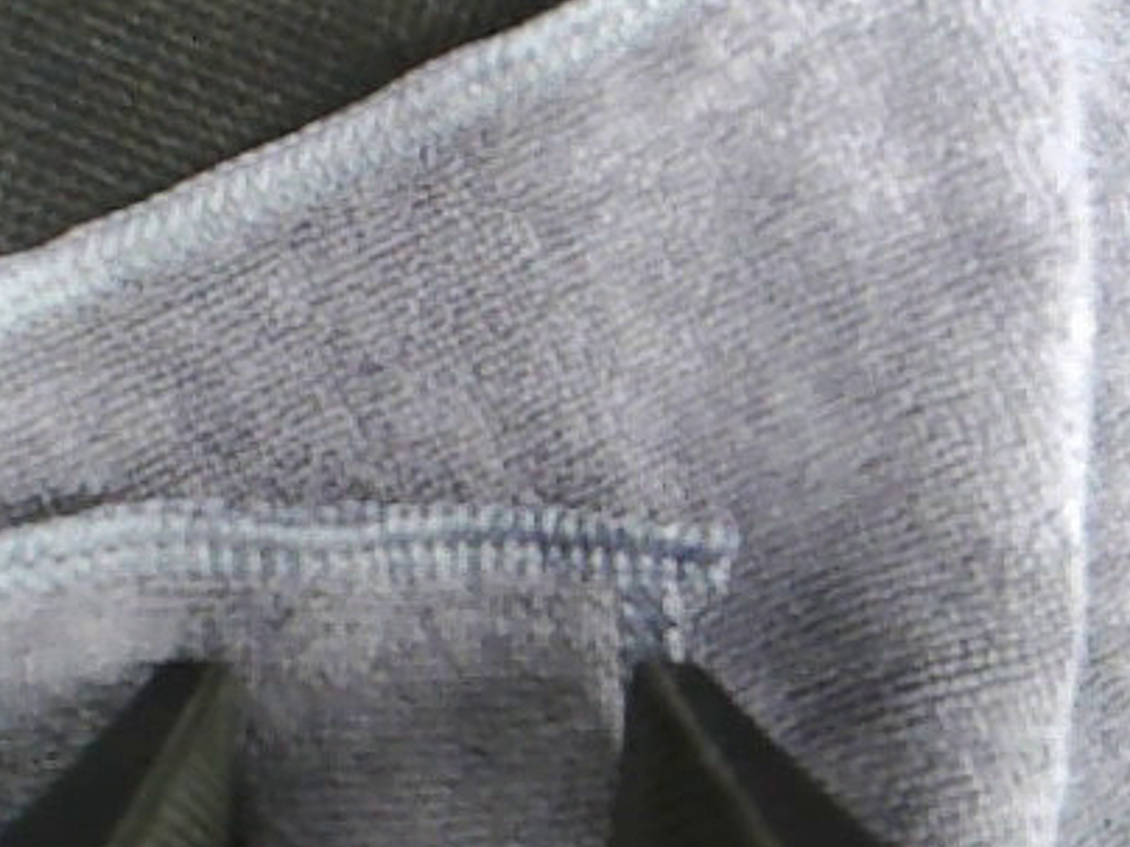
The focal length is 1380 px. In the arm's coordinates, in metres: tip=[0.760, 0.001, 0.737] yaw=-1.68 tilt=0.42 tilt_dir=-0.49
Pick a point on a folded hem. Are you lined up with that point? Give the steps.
Folded hem: at (381, 540)
Where the gripper would land: (420, 750)
Error right in the picture: about -0.004 m
Error up in the picture: about 0.019 m
Picture right, in the arm's axes = (cos(yaw), sin(yaw)) = (cos(-1.68), sin(-1.68)) = (-0.109, -0.994)
Picture up, in the arm's axes = (-sin(yaw), cos(yaw)) = (0.994, -0.109)
Move = error right * picture right + error up * picture up = -0.004 * (-0.109, -0.994) + 0.019 * (0.994, -0.109) = (0.019, 0.002) m
Goal = tip + move = (0.760, 0.001) + (0.019, 0.002) = (0.779, 0.003) m
Length of the move = sqrt(0.019^2 + 0.002^2) = 0.019 m
Lined up (within 0.02 m)? 0.019 < 0.02, so yes
